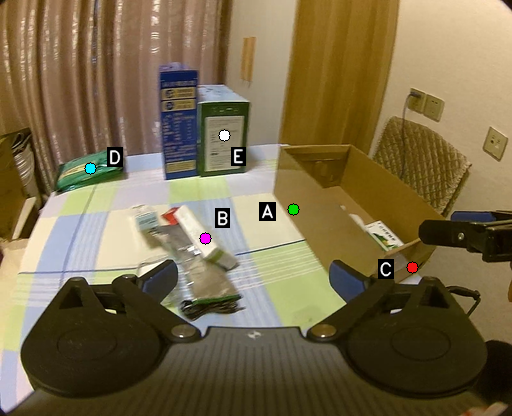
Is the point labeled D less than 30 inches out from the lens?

yes

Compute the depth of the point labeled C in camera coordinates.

14.2 inches

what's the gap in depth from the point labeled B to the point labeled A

5.3 inches

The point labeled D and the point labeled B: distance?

16.6 inches

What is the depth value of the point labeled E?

22.4 inches

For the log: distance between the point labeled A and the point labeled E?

9.9 inches

